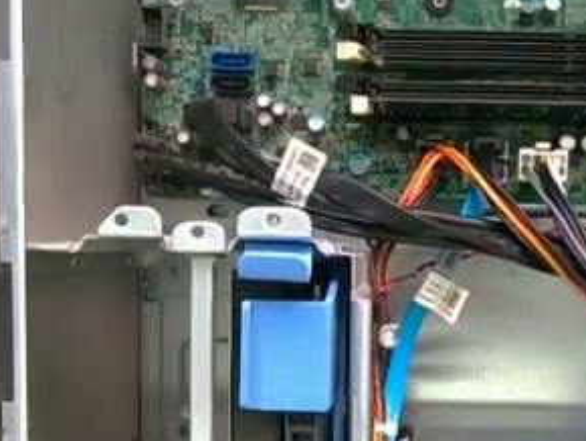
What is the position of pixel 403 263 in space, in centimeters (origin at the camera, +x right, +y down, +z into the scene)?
(4.1, 1.6, 29.7)

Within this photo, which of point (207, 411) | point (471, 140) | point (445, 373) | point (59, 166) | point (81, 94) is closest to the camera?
point (207, 411)

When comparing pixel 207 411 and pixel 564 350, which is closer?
pixel 207 411

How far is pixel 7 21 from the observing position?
0.618 ft

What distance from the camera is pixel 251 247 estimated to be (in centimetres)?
19.2

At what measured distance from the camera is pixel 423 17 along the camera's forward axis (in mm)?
328

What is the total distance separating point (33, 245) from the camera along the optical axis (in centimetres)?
19.7

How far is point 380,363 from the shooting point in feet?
0.889

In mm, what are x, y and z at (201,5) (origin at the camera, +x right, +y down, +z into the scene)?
(-36, -86, 339)

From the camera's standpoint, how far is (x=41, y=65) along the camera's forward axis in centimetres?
24.2

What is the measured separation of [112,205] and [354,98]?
0.098m

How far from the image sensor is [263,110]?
0.331m

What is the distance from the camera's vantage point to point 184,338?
1.149 feet

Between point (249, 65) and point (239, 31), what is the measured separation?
17 millimetres

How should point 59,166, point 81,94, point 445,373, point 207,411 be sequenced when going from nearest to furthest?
1. point 207,411
2. point 59,166
3. point 81,94
4. point 445,373

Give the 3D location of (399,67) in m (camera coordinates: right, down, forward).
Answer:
(0.042, -0.059, 0.319)

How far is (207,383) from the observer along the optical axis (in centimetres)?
19.4

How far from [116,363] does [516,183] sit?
0.172 metres

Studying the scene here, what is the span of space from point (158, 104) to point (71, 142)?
7.8 centimetres

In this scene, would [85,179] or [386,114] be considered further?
[386,114]

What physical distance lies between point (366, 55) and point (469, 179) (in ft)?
0.221

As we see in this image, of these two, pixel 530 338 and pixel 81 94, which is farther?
pixel 530 338

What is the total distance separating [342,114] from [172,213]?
0.272 ft
